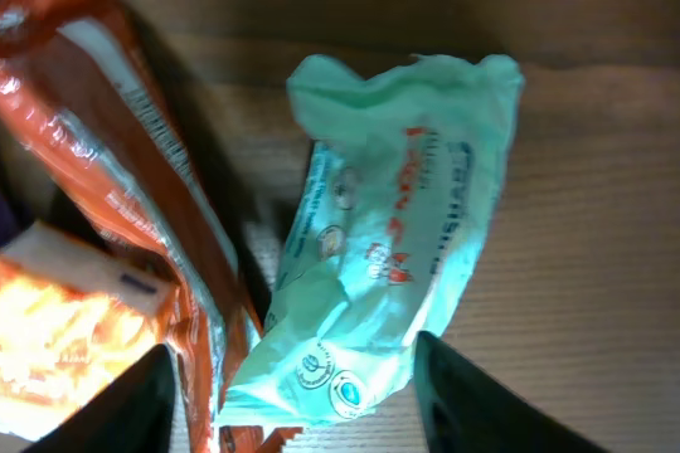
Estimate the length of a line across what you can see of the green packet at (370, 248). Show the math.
Actual span ≈ 10.3 cm
Endpoints: (335, 422), (409, 65)
Span in pixels = √((409 - 335)² + (422 - 65)²) = 365 px
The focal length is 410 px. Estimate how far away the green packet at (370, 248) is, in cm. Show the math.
Depth = focal length × actual span / span in pixels = 410 × 10.3 / 365 = 11.6 cm
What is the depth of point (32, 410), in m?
0.124
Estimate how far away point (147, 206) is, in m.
0.100
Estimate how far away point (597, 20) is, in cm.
12.5
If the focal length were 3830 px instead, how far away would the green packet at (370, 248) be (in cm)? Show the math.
Depth = focal length × actual span / span in pixels = 3830 × 10.3 / 365 = 108.1 cm
